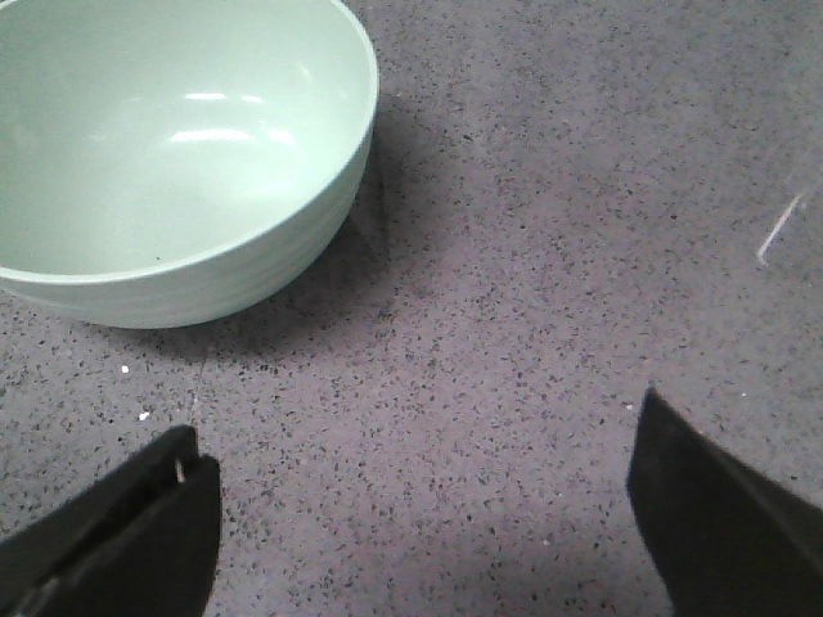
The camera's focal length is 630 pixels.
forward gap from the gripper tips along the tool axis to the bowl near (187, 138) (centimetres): 26.3
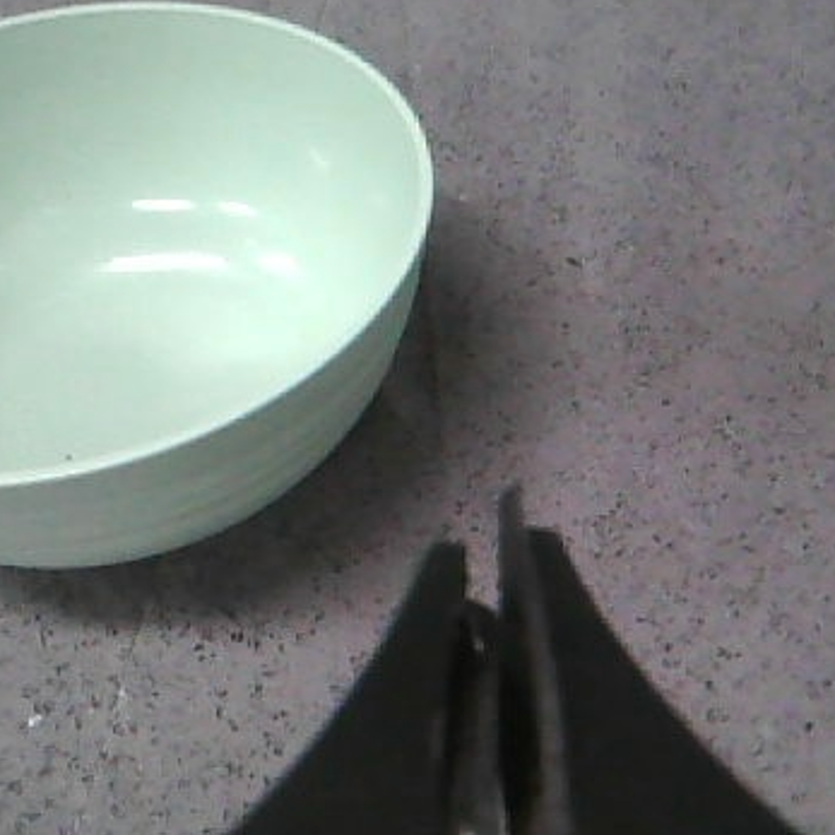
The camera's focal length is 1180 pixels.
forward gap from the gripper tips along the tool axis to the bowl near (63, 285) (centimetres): 28.4
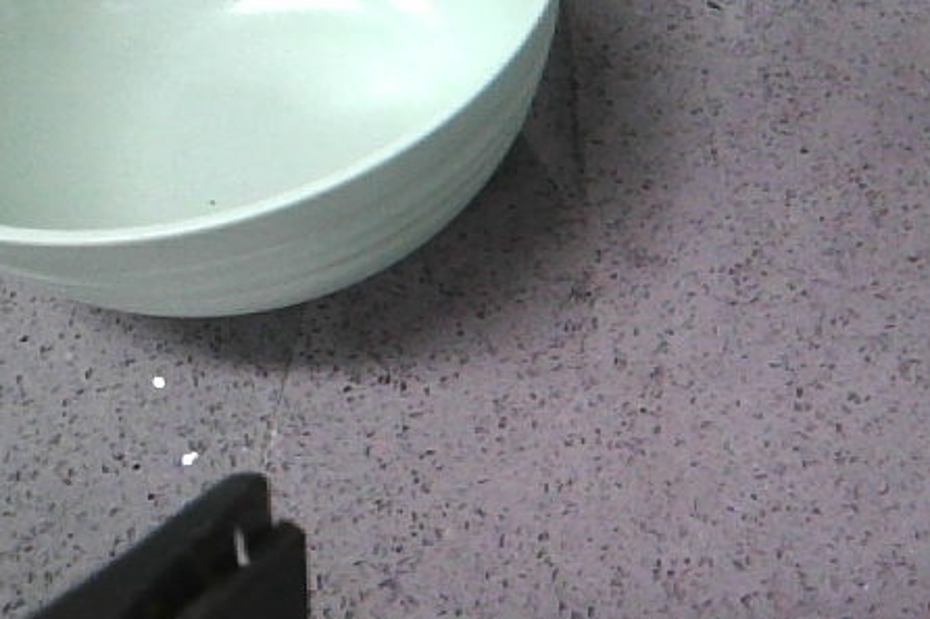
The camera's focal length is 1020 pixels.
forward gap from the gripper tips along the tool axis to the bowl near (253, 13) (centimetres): 26.1
